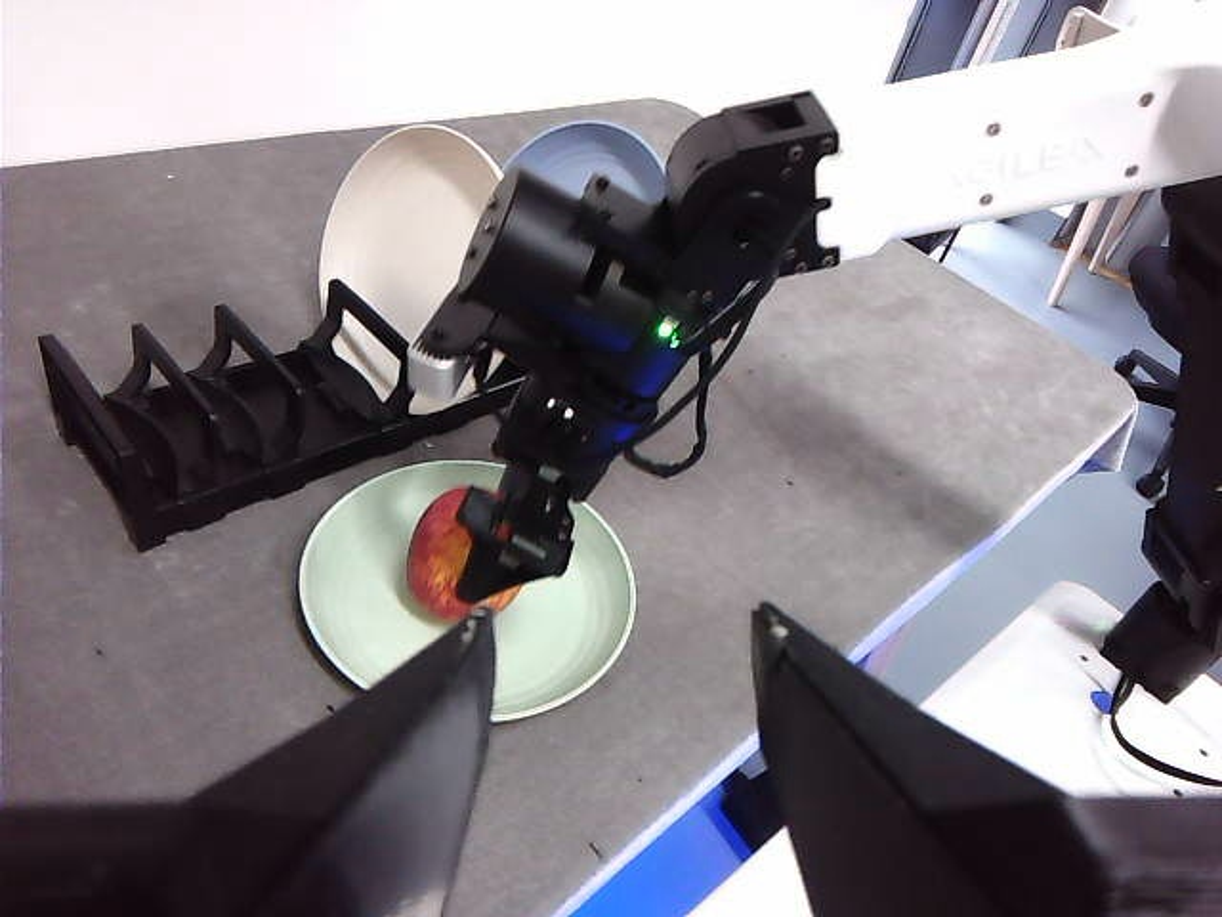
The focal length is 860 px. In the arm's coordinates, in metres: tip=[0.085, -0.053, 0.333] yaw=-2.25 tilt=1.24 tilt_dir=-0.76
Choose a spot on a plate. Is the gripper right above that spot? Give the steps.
Plate: pixel (575, 640)
Going straight down, the gripper lands: below the image
Gap right in the image: about 0.044 m
Gap up in the image: about 0.251 m
Image right, in the arm's axes = (cos(yaw), sin(yaw)) = (cos(-2.25), sin(-2.25)) = (-0.628, -0.778)
Image up, in the arm's axes = (-sin(yaw), cos(yaw)) = (0.778, -0.628)
Move = gap right * image right + gap up * image up = 0.044 * (-0.628, -0.778) + 0.251 * (0.778, -0.628) = (0.168, -0.192) m
Goal = tip + move = (0.085, -0.053) + (0.168, -0.192) = (0.253, -0.245) m
Length of the move = sqrt(0.168^2 + (-0.192)^2) = 0.255 m
Lined up (within 0.02 m)? 0.255 >= 0.02, so no
